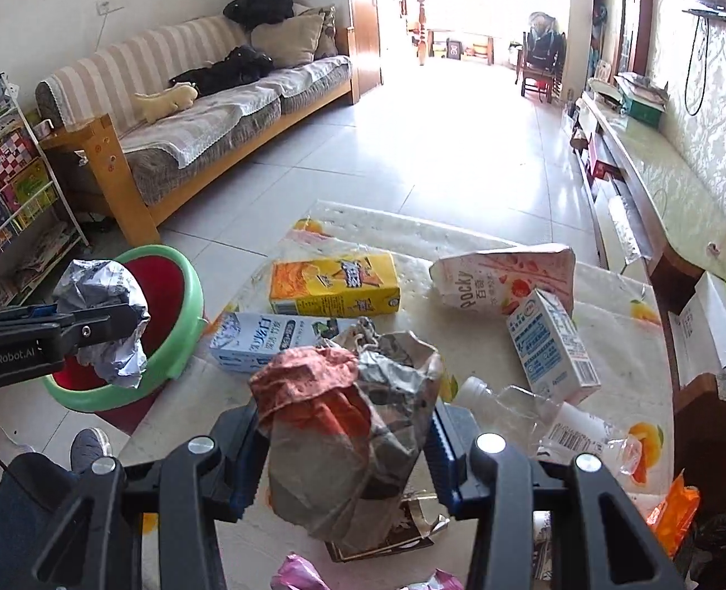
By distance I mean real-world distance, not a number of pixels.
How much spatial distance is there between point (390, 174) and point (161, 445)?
1.408 metres

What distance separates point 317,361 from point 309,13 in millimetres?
2443

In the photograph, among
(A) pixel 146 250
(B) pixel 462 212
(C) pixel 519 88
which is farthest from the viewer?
(C) pixel 519 88

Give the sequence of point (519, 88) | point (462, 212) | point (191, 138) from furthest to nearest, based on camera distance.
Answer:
point (519, 88) → point (462, 212) → point (191, 138)

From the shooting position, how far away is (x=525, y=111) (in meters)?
2.192

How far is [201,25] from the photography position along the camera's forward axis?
1342mm

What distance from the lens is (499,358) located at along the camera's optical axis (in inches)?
12.61

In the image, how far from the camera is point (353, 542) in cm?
7.5

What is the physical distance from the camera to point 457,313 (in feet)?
1.182

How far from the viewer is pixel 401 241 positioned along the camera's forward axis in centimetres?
44.6

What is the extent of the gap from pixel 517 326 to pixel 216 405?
11.85 inches

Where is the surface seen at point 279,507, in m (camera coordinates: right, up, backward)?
(-0.021, -0.056, -0.075)

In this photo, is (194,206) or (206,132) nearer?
(206,132)

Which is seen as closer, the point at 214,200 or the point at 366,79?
the point at 214,200

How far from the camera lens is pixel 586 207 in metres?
1.288

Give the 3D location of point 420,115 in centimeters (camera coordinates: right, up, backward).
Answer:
(39.0, 117.2, -200.9)

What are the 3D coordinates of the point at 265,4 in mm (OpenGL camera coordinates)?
(-594, 1868, -1537)

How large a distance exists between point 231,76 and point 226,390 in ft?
5.660

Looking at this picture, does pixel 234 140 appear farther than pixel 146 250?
Yes

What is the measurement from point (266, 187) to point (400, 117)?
109.7 cm

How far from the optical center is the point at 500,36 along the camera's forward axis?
10.818 feet

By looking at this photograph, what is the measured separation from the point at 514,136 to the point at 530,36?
1.471m

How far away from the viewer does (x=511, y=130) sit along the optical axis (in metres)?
1.880
